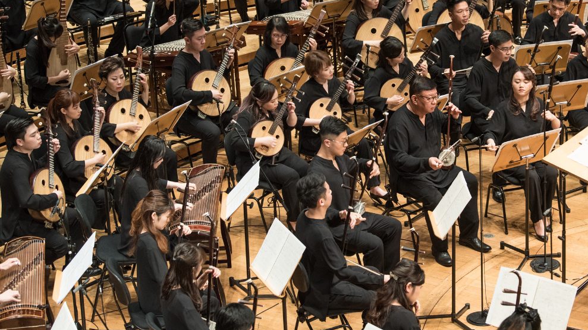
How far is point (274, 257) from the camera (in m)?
11.148
